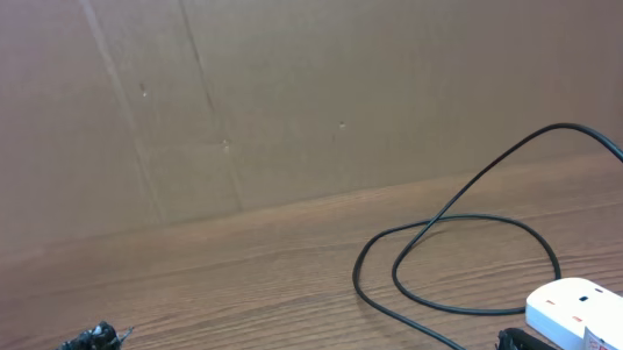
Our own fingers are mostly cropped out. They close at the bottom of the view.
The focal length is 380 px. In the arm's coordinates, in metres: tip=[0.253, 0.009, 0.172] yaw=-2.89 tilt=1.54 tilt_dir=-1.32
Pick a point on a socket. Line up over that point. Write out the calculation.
Socket: at (598, 328)
Spot straight below the gripper: below the picture
Error right in the picture ≈ 0.161 m
Error up in the picture ≈ 0.116 m
Picture right, in the arm's axes = (cos(yaw), sin(yaw)) = (cos(-2.89), sin(-2.89)) = (-0.969, -0.249)
Picture up, in the arm's axes = (-sin(yaw), cos(yaw)) = (0.249, -0.969)
Move = error right × picture right + error up × picture up = 0.161 × (-0.969, -0.249) + 0.116 × (0.249, -0.969) = (-0.127, -0.152) m
New position = tip + move = (0.253, 0.009) + (-0.127, -0.152) = (0.126, -0.143) m
Length of the move = √((-0.127)² + (-0.152)²) = 0.198 m
Already lined up (within 0.02 m)? 0.198 ≥ 0.02, so no
